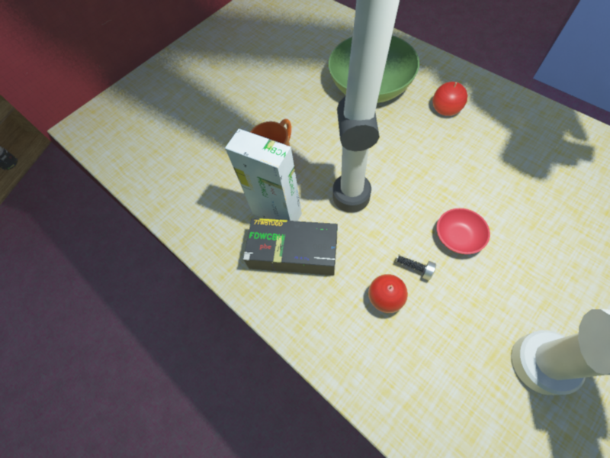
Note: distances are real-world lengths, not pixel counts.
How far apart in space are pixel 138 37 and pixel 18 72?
0.261 meters

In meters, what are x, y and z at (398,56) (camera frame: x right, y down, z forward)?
(0.205, -0.378, 0.778)

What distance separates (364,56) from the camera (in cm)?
37.7

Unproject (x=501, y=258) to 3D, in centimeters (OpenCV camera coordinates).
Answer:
(32.9, 4.9, 59.5)

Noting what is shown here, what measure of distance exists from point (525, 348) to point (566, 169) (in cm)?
36.6

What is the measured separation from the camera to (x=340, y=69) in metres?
0.786

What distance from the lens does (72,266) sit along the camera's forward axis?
5.363ft

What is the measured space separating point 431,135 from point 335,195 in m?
0.254

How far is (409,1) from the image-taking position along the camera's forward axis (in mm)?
2309

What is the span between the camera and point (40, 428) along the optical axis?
4.404ft

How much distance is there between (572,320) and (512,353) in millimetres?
113

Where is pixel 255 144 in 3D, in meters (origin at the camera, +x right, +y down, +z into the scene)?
(-0.069, -0.117, 0.494)

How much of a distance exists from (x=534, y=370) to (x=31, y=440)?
5.534 feet

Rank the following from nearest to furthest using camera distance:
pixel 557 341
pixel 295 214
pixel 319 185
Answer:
pixel 557 341, pixel 295 214, pixel 319 185

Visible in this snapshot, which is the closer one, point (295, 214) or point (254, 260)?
point (254, 260)

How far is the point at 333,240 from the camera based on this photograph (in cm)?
58.0

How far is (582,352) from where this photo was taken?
1.259ft

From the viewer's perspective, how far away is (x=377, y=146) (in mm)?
716

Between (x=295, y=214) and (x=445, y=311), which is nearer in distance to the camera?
(x=445, y=311)

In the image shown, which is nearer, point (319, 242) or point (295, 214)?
point (319, 242)

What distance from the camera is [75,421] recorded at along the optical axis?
1344mm

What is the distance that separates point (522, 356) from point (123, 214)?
5.716 feet

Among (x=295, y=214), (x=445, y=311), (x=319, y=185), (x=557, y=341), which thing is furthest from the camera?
(x=319, y=185)
